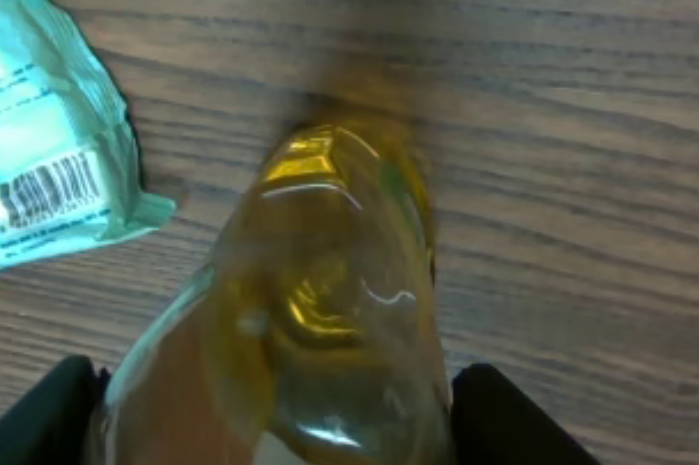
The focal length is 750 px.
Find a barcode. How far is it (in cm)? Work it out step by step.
Position in the image: (54, 189)
Edges: (5, 207), (93, 175)
Size in pixels = √((93 - 5)² + (207 - 175)²) = 94 px
True size ≈ 2.3 cm
Distance from the camera = focal length · true size / size in pixels = 750 · 2.3 / 94 = 18.4 cm
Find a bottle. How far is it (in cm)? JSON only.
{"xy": [267, 438], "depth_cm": 8.1}
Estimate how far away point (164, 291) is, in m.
0.211
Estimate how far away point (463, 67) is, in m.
0.190
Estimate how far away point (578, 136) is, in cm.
18.9
